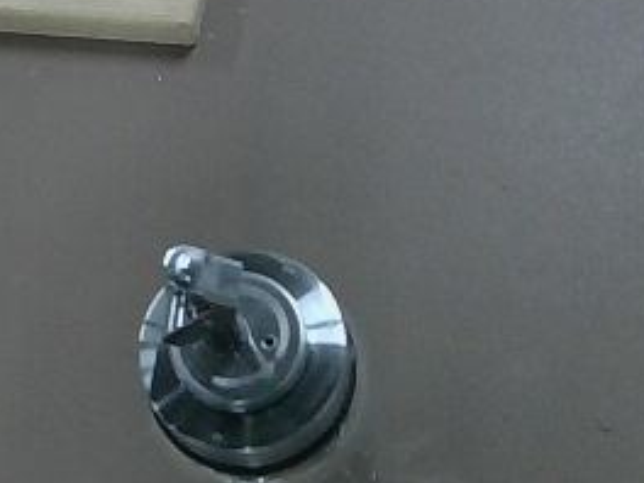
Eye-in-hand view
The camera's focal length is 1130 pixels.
What's the camera depth reading for the spot at pixel (367, 145), in mm? Return JSON.
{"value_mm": 475}
What's the depth of the spot at pixel (567, 291) in this frame, in mm? Return JSON.
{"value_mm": 445}
What depth does the camera see the spot at pixel (459, 106) at, in mm? Return JSON.
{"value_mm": 480}
How far off is the spot at pixel (598, 167) from the spot at pixel (567, 291), in mm? Return JSON.
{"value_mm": 55}
